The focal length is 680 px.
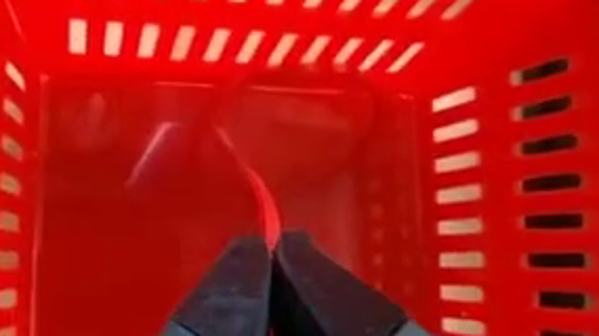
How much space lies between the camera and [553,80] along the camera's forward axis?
5.22 inches

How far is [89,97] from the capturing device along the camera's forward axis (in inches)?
5.56

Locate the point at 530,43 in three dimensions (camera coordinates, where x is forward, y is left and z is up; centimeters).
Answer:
(13.6, -4.3, 2.4)

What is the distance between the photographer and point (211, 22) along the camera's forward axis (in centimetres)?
12.7

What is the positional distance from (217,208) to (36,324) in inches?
1.75

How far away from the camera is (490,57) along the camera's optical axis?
0.144 m

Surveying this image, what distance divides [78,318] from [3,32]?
0.197 ft

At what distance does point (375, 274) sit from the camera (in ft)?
0.520

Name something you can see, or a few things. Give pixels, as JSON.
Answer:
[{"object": "red band", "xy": [267, 215]}]

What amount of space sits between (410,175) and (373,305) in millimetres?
86

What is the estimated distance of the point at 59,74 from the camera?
13.8cm

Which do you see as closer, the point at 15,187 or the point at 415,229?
the point at 15,187

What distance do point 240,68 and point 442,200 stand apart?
55 mm

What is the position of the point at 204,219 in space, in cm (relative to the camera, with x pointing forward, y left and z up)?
(14.7, 2.1, -1.1)

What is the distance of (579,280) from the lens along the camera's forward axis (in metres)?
0.127

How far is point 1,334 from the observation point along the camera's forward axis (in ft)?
0.384

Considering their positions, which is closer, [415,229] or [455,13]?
[455,13]

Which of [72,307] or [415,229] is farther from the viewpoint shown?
[415,229]
